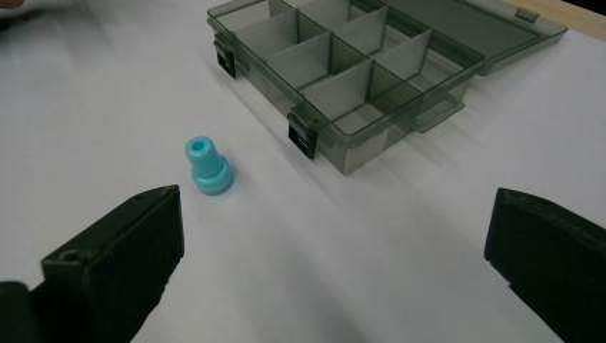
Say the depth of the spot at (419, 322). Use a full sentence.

The spot at (419, 322) sits 6.2 inches from the camera.

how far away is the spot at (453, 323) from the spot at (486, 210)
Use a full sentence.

The spot at (453, 323) lies at a distance from the spot at (486, 210) of about 2.9 inches.

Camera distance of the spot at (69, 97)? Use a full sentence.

Measured from the camera, the spot at (69, 97) is 11.2 inches away.

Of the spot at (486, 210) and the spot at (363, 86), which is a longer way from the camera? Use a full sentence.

Of the spot at (486, 210) and the spot at (363, 86), the more distant from the viewpoint is the spot at (363, 86).

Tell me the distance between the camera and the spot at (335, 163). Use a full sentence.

The spot at (335, 163) is at a depth of 8.5 inches.

